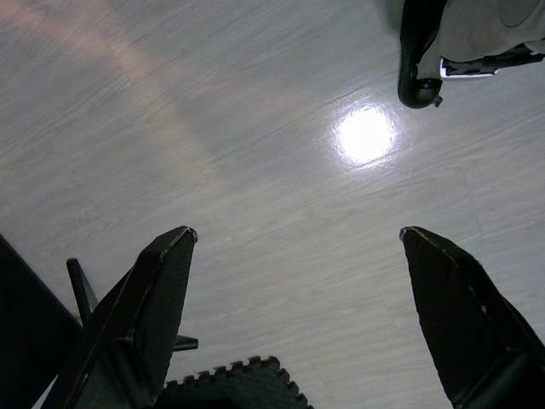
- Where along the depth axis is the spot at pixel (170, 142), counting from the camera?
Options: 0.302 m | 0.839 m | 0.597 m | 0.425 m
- 0.597 m
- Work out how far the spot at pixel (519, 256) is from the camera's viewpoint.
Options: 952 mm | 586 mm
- 586 mm
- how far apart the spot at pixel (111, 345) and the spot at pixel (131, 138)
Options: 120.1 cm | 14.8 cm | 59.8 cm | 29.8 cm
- 59.8 cm
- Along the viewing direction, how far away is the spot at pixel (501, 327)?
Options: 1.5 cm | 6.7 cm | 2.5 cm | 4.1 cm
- 6.7 cm
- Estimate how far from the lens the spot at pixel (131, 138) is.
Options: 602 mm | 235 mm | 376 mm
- 602 mm
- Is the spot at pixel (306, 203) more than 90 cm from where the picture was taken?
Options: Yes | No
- No
